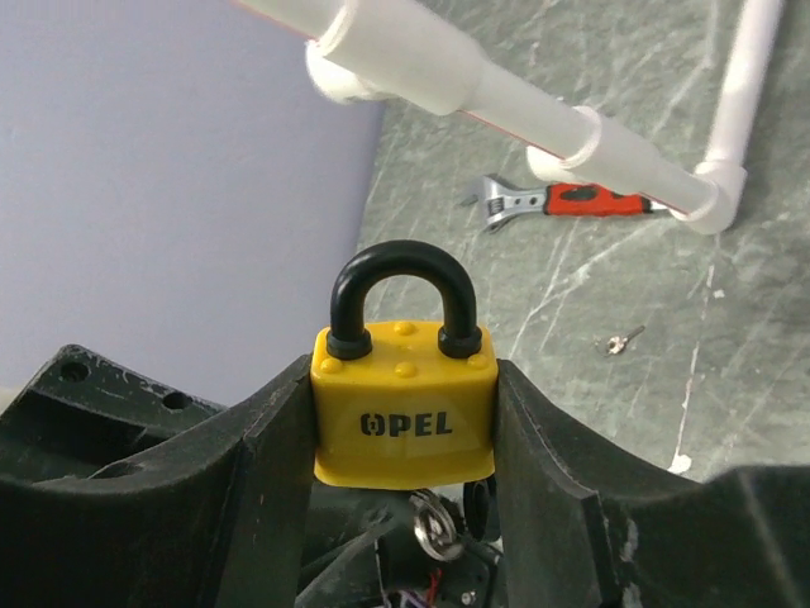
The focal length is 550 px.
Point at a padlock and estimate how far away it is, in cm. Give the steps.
Position in the image: (401, 373)
Endpoints: (311, 365), (496, 365)
Apparent size = 496 - 311 = 185 px
Physical size ≈ 4.3 cm
Depth = focal length * physical size / apparent size = 550 * 4.3 / 185 = 12.8 cm
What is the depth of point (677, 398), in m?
0.408
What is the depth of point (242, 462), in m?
0.081
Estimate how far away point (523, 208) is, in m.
0.547
